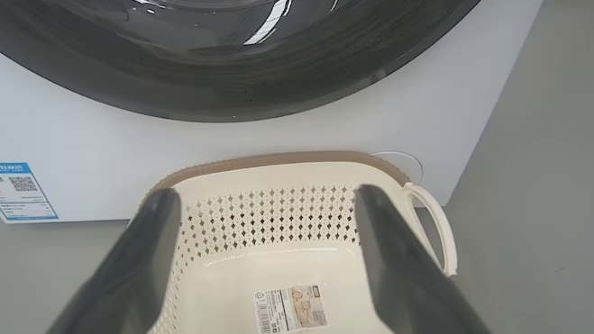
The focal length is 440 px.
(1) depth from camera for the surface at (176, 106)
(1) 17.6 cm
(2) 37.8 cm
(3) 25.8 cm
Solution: (2)
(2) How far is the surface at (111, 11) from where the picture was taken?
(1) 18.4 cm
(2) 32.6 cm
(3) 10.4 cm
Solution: (2)
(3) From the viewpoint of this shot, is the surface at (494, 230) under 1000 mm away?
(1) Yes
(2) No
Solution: (1)
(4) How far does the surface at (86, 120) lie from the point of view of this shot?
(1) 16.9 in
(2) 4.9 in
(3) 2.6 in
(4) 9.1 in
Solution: (1)
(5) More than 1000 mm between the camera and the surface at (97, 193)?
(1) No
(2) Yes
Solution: (1)
